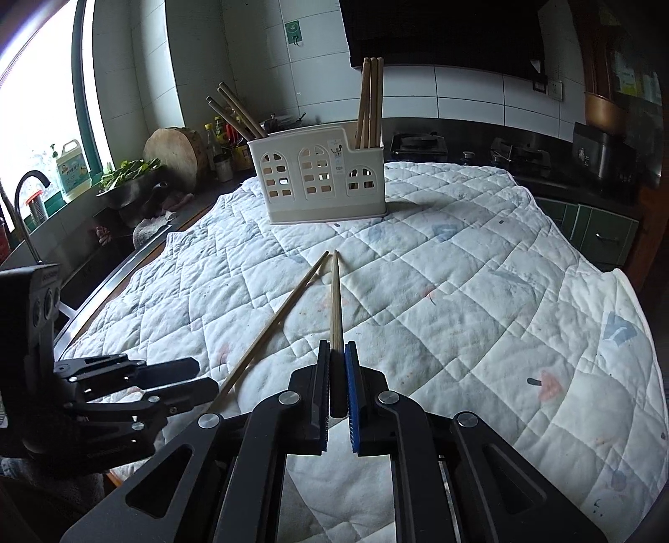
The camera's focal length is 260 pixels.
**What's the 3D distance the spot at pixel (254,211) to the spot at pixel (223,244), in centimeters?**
12.4 centimeters

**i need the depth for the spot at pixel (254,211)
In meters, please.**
0.471 meters

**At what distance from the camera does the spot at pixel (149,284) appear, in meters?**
0.329 meters

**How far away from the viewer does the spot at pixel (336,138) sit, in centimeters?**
29.8 centimeters

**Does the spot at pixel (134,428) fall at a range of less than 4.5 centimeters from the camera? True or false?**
false

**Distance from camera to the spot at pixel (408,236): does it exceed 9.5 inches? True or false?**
true

